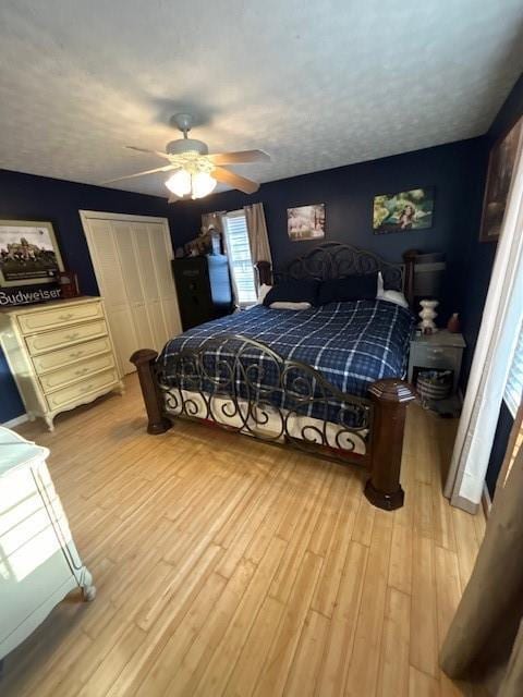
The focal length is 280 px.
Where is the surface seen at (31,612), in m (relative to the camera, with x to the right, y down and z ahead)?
(-0.84, 0.96, 1.04)

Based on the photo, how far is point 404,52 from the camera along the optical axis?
1462 millimetres

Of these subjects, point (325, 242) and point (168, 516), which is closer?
point (168, 516)

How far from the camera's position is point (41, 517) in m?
1.07

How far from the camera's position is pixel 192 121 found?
6.42 ft

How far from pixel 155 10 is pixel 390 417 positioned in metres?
2.05

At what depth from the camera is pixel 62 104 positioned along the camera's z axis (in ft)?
5.59

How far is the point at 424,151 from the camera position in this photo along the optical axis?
2.96m

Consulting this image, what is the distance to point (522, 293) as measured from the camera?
1.17 m

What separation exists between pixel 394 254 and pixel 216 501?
3.18 m

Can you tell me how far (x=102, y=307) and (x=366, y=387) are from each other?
2.83 meters

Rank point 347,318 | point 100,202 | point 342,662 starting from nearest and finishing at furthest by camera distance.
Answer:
point 342,662, point 347,318, point 100,202

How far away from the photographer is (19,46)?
1.25 metres

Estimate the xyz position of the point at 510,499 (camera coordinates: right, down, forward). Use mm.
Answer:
(649, 393, 741)

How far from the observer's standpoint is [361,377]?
1649 millimetres

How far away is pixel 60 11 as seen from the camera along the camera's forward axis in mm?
1099

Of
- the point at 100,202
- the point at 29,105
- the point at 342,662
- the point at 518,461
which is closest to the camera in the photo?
the point at 518,461

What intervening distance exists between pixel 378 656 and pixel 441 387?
79.9 inches

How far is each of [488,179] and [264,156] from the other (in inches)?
73.8

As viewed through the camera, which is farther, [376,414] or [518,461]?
[376,414]

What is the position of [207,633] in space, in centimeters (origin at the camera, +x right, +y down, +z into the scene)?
(-22, 116, 115)

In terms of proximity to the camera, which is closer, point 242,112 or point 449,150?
point 242,112

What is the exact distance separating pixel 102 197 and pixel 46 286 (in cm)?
132
